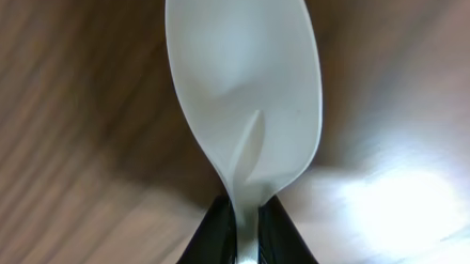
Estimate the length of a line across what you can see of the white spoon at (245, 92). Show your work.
Actual size ≈ 3.5 cm
Edge pixels: (181, 106), (319, 78)
Size in the image = √((319 - 181)² + (106 - 78)²) = 141 px
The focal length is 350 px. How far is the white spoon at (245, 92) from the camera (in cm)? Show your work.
Depth = focal length · actual size / size in the image = 350 · 3.5 / 141 = 8.7 cm
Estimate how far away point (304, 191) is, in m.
0.094
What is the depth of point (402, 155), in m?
0.088
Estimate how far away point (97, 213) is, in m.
0.104
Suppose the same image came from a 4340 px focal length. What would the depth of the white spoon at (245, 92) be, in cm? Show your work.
Depth = focal length · actual size / size in the image = 4340 · 3.5 / 141 = 107.7 cm
